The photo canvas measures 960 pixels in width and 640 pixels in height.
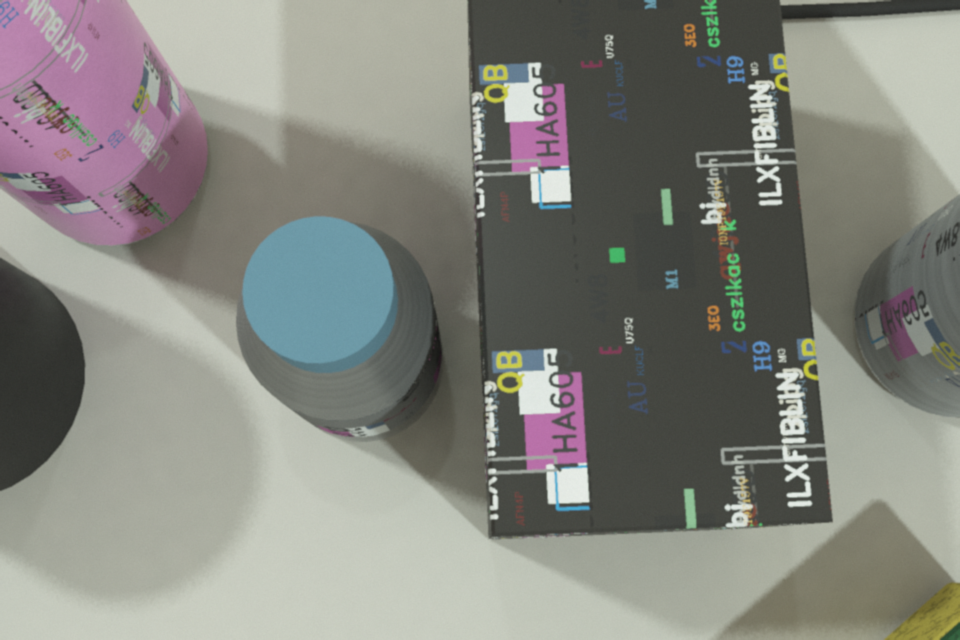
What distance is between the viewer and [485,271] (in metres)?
0.237

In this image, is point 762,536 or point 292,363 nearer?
point 292,363

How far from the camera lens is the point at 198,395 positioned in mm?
313

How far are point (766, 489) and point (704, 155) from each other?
0.233 feet

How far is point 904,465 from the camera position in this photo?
0.310 metres

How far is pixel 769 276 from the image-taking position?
9.34 inches

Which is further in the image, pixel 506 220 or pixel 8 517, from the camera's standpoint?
pixel 8 517

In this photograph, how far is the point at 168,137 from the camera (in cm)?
28.6

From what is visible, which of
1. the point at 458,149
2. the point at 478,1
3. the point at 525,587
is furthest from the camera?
the point at 458,149

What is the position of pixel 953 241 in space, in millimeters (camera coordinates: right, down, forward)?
(103, -17, 249)

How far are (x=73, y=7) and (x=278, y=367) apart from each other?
82 millimetres

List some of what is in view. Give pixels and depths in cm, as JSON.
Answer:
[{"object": "bottle", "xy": [341, 328], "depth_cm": 22.5}]

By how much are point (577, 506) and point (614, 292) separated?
4.5cm

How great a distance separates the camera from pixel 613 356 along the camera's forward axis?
0.767 feet

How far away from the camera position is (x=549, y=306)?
0.774ft

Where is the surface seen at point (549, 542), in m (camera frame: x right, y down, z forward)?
(0.019, 0.060, 0.306)

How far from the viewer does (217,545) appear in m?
0.305

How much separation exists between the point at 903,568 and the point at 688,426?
11.1cm
